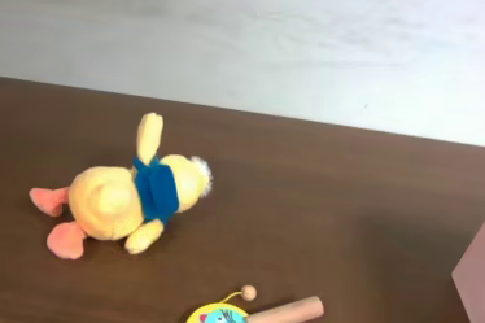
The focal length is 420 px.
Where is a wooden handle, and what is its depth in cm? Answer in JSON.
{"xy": [267, 321], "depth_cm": 29.3}
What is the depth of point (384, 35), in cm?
52.6
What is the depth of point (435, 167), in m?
0.52
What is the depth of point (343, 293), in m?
0.34
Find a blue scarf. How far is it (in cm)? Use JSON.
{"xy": [156, 184], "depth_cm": 34.7}
